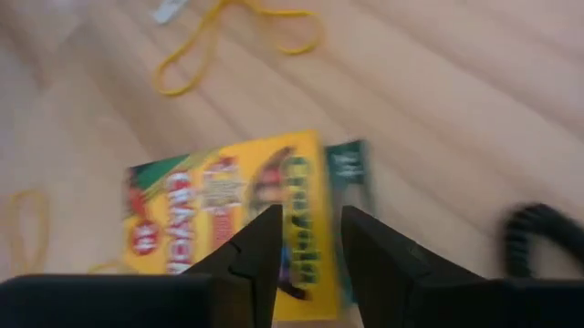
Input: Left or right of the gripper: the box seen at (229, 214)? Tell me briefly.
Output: To grasp the box seen at (229, 214), the jaws have to slide left.
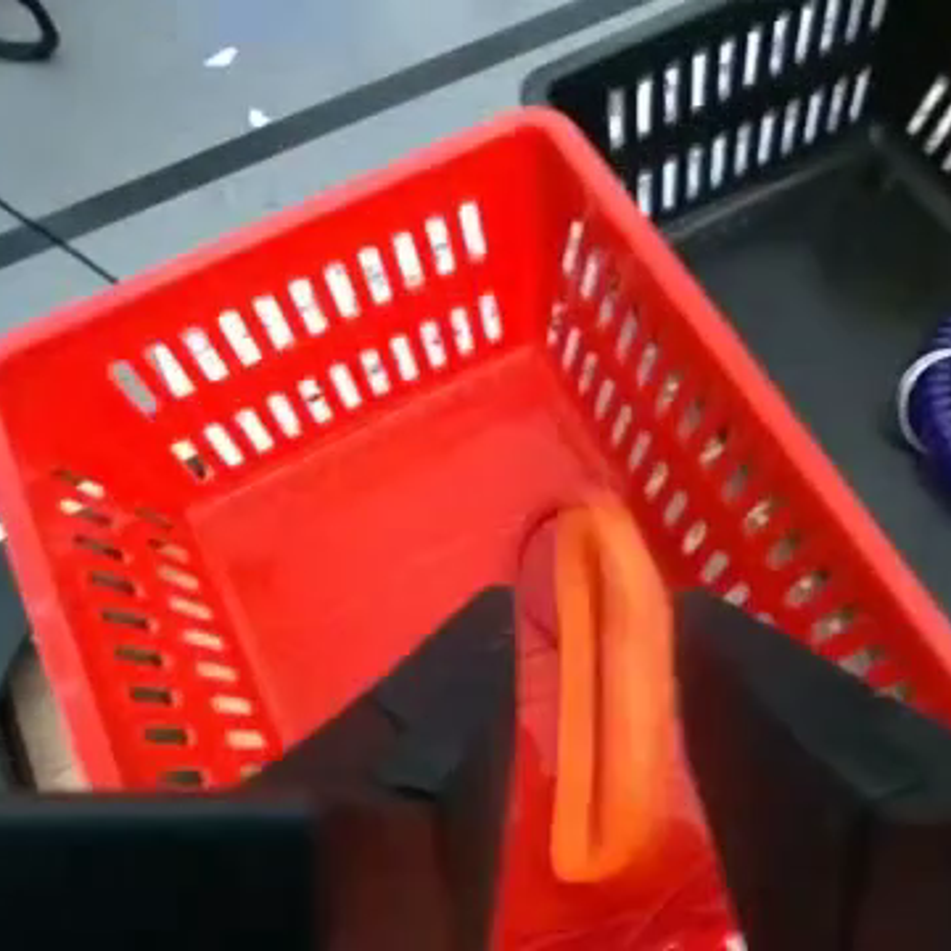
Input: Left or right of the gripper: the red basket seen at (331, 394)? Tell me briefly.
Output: To grasp the red basket seen at (331, 394), the jaws have to slide left.
